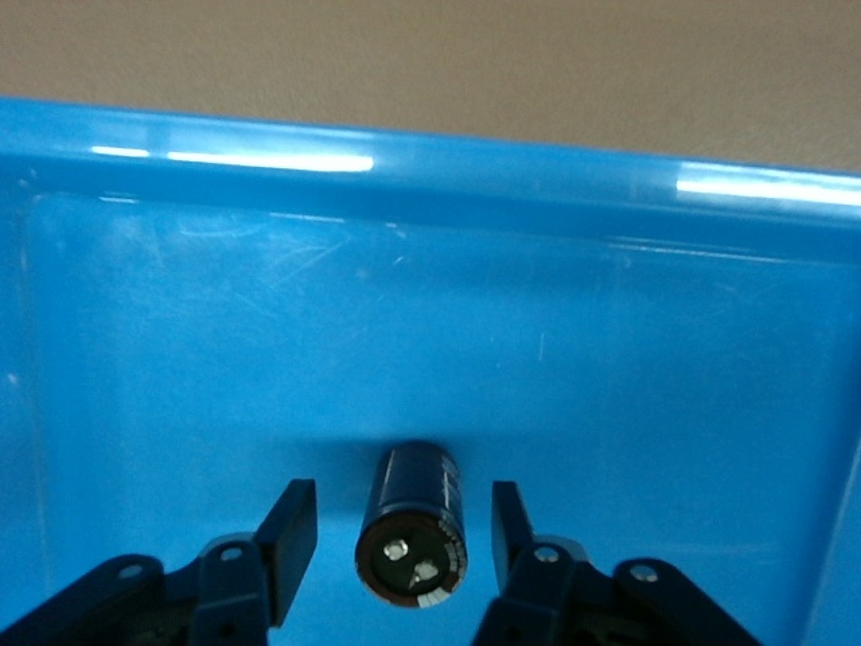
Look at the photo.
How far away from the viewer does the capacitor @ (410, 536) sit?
In this image, the depth of the capacitor @ (410, 536) is roughly 13.5cm.
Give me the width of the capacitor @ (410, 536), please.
The real-world width of the capacitor @ (410, 536) is close to 2.6cm.
